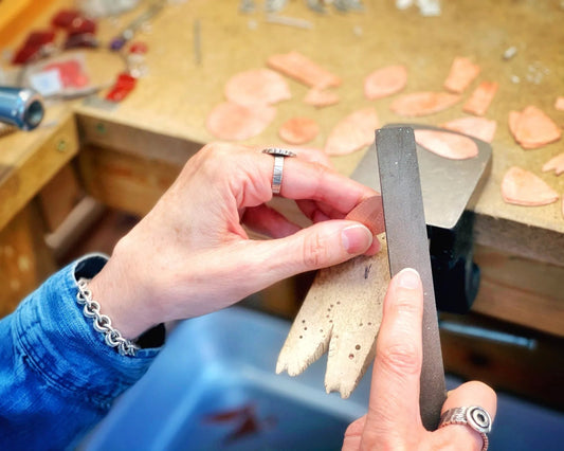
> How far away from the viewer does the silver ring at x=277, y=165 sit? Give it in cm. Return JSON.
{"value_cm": 62.0}
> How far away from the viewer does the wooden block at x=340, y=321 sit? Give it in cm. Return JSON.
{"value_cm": 58.9}
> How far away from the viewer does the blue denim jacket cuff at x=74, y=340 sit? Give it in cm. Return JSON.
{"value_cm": 61.8}
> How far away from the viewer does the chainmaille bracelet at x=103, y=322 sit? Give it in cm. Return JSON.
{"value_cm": 62.1}
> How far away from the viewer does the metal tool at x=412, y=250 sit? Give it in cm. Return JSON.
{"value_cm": 57.1}
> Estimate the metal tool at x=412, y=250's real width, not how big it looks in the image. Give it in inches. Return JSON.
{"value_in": 0.9}
